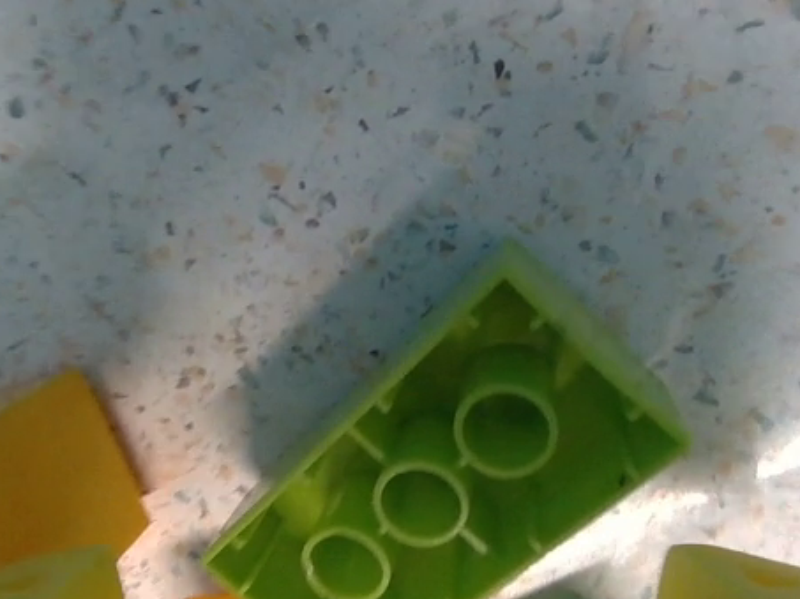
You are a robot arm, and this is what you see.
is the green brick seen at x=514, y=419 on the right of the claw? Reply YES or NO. YES
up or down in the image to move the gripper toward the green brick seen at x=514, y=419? Up
